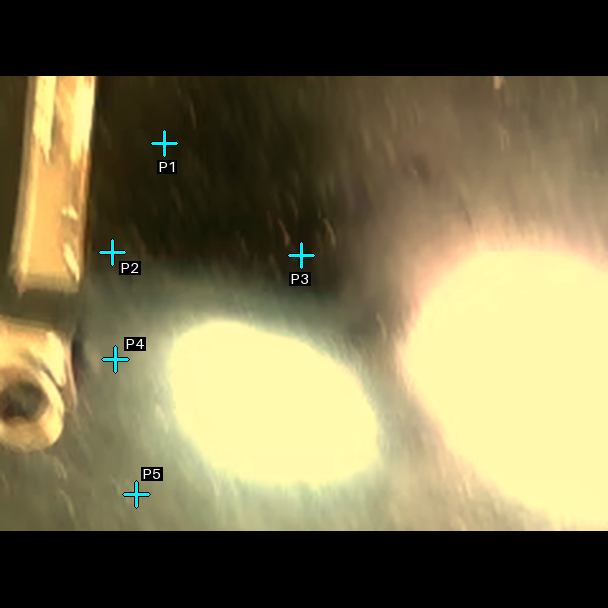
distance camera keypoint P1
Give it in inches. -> 6.5 inches.
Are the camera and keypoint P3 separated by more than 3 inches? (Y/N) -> Y.
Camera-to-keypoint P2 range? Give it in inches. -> 6.7 inches.
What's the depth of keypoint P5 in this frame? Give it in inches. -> 7.2 inches.
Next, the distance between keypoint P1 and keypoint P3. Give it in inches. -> 1.4 inches.
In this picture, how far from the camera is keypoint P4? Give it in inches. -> 6.9 inches.
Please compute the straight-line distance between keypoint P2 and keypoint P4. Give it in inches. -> 0.9 inches.
